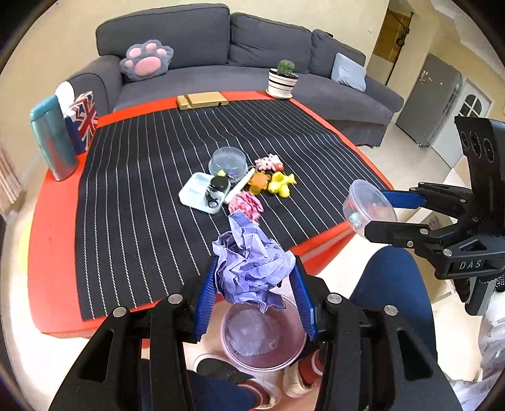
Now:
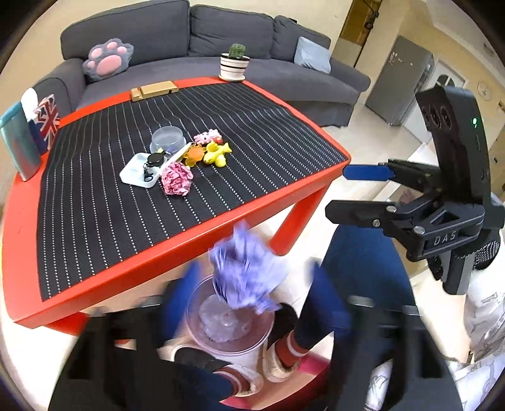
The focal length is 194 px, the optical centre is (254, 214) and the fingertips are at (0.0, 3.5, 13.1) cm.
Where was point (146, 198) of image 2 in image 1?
[210, 225]
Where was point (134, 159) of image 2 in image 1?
[193, 179]
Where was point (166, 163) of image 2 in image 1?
[232, 190]
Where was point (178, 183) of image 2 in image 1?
[249, 215]
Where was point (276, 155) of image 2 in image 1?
[333, 187]
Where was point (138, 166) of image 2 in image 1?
[199, 187]
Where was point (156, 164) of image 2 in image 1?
[220, 189]
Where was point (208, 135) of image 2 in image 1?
[270, 161]
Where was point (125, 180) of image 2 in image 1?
[185, 202]
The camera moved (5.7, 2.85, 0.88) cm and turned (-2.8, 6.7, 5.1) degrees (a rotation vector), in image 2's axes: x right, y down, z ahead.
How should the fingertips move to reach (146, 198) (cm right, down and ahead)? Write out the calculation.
Same point in image 1: (210, 225)
Lens distortion: too large to triangulate
Depth ≈ 21.8 cm
Right of the camera ≈ -13.6 cm
Down from the camera ≈ -2.0 cm
Offset = (right, down, depth) - fingertips = (-13.6, -2.0, 21.8) - (0.0, 3.5, 13.1) = (-13.6, -5.5, 8.7) cm
Between the fingers? no
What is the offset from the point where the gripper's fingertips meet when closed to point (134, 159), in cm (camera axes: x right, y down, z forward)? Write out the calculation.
Same point in image 1: (193, 179)
Lens distortion: too large to triangulate
Depth ≈ 23.7 cm
Right of the camera ≈ -17.5 cm
Down from the camera ≈ -7.9 cm
Offset = (right, down, depth) - fingertips = (-17.5, -7.9, 23.7) - (0.0, 3.5, 13.1) = (-17.5, -11.4, 10.6) cm
Between the fingers? no
